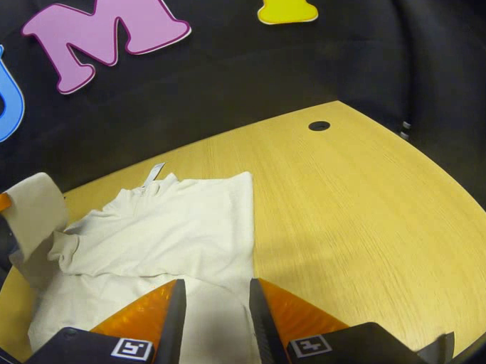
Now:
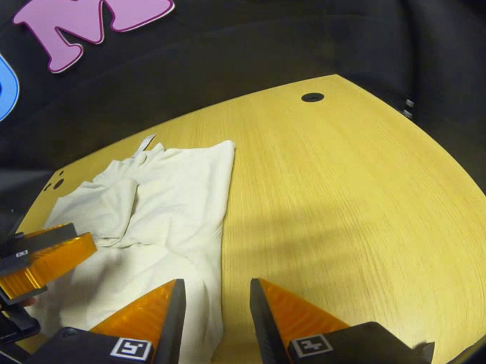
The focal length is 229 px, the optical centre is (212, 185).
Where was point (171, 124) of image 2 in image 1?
[180, 152]
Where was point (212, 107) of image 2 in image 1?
[220, 135]
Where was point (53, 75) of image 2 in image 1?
[62, 96]
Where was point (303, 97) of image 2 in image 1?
[310, 126]
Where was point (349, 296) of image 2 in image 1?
[376, 305]
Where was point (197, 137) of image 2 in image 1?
[210, 167]
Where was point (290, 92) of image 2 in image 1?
[297, 121]
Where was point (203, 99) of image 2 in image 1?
[211, 128]
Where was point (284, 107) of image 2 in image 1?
[292, 136]
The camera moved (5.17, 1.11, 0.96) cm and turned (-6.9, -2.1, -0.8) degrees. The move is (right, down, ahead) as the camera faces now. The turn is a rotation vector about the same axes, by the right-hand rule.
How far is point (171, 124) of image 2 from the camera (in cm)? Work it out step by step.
Same point in image 1: (180, 152)
Lens distortion: too large to triangulate
Depth ≈ 65.9 cm
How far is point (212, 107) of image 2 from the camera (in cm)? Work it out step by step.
Same point in image 1: (220, 135)
Lens distortion: too large to triangulate
Depth ≈ 63.7 cm
